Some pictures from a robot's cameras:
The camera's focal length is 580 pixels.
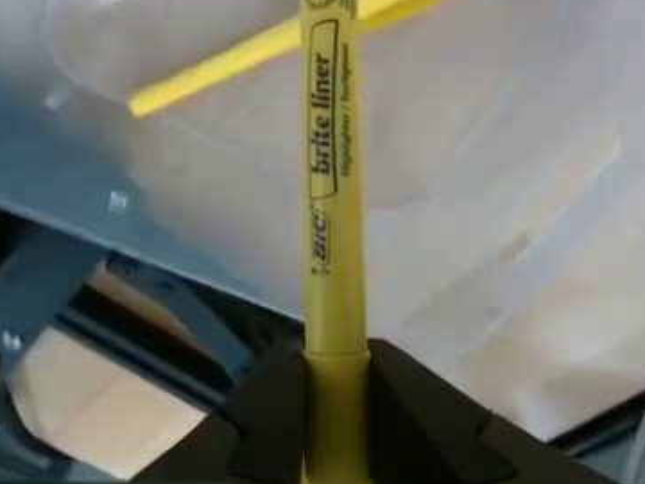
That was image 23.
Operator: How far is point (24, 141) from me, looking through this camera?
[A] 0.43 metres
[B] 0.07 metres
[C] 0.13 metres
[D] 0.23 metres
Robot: D
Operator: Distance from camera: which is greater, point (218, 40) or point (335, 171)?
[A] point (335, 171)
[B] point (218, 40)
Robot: B
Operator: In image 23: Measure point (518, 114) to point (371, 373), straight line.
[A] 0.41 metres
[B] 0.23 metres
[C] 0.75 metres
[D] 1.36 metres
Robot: B
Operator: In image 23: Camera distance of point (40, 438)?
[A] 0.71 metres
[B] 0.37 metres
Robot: B
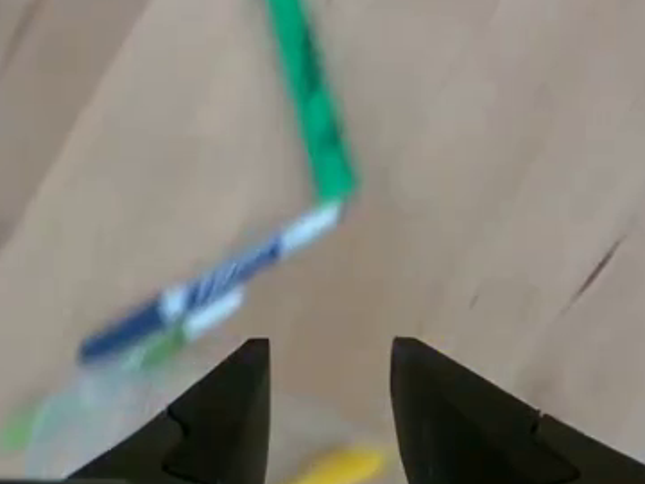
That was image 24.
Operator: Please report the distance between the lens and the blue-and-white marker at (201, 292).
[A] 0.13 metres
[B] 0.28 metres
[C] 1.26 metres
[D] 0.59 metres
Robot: B
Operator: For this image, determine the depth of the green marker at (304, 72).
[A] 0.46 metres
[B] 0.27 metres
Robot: B
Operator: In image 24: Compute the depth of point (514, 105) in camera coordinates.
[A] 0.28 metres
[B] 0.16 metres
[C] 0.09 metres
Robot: A
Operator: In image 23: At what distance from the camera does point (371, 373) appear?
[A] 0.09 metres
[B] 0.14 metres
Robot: A
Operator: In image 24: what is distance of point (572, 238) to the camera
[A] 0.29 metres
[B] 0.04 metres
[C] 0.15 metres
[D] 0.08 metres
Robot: A
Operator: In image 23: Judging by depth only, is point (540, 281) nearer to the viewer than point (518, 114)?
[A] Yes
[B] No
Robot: B
